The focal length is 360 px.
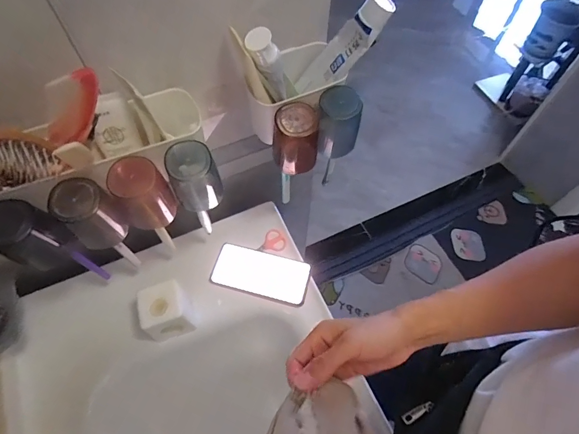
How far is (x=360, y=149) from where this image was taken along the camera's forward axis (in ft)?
5.571

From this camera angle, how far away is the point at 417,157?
170.1 cm

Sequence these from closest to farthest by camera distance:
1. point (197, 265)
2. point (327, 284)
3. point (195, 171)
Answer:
point (195, 171)
point (197, 265)
point (327, 284)

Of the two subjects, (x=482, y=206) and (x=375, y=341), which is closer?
(x=375, y=341)

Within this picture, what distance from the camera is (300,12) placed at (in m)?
0.468

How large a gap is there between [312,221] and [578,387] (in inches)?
51.84

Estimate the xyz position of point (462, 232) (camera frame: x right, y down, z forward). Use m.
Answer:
(0.715, 0.066, 1.502)

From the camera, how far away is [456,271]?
4.770ft

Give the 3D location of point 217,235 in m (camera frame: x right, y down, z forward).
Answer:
(-0.128, 0.033, 0.648)

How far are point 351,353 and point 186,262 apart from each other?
0.394m

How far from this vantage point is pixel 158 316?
50.4 cm

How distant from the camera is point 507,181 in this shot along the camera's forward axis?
63.86 inches

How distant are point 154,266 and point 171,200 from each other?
209 mm

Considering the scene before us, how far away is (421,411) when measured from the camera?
428 millimetres

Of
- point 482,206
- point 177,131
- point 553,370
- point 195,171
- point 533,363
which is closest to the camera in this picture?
point 553,370

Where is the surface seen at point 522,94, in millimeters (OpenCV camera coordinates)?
(1097, -576, 1708)

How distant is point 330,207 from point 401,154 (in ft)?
1.524

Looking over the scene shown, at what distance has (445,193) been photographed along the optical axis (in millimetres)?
1624

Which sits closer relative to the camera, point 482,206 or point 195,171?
point 195,171

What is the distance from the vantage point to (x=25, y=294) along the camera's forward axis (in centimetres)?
59.0

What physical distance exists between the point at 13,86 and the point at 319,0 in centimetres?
36.9

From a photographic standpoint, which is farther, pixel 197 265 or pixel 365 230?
pixel 365 230

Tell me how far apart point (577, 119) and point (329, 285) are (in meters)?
1.106
